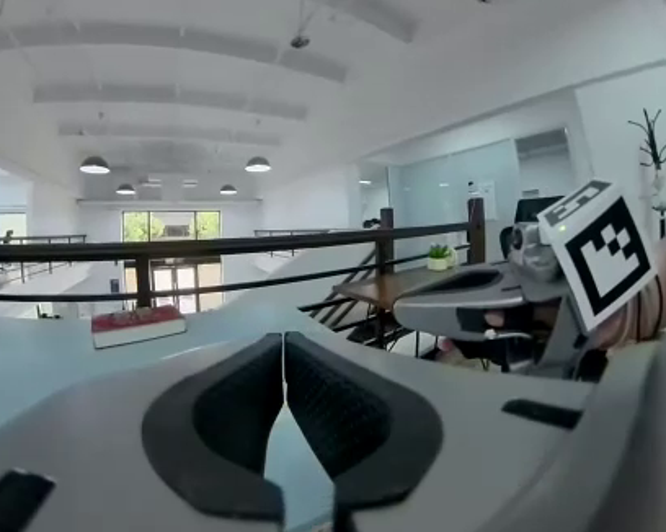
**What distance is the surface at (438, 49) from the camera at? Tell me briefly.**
2.45m from the camera.

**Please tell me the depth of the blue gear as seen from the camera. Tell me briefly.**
I can't see the blue gear here.

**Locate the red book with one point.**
(136, 325)

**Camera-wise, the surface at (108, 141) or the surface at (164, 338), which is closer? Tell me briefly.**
the surface at (164, 338)

